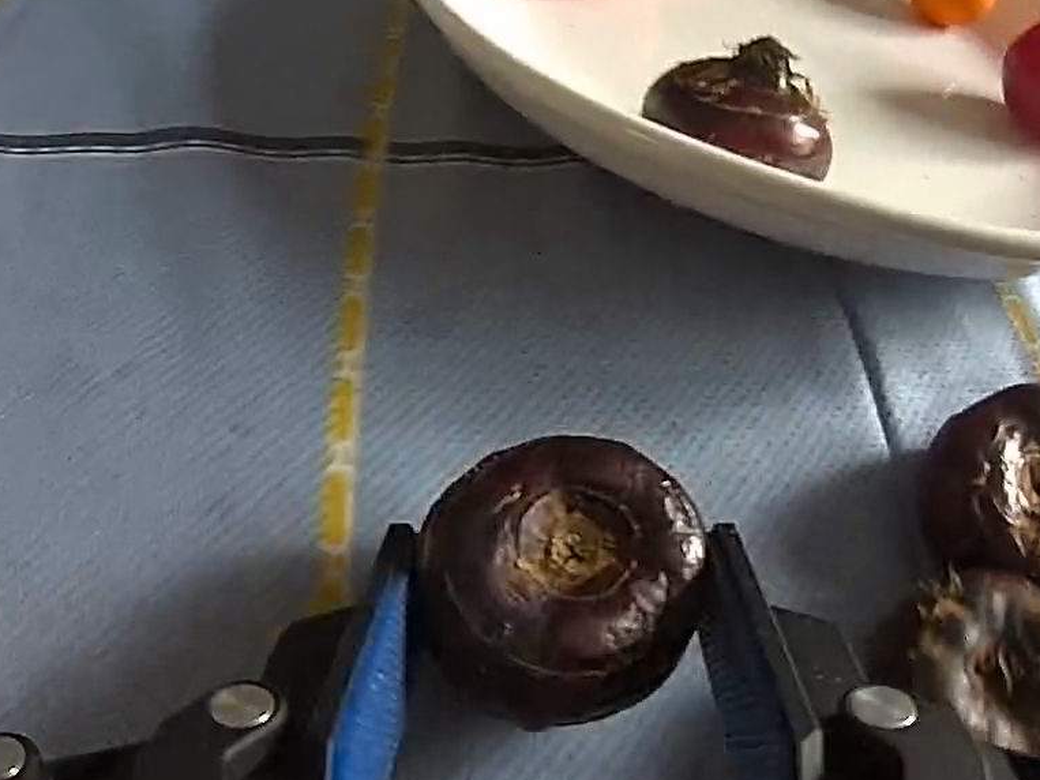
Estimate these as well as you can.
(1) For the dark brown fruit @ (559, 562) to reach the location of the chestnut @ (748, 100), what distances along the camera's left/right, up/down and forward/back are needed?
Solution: right by 4.1 cm / up by 8.2 cm / forward by 6.5 cm
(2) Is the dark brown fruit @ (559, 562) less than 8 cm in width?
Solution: yes
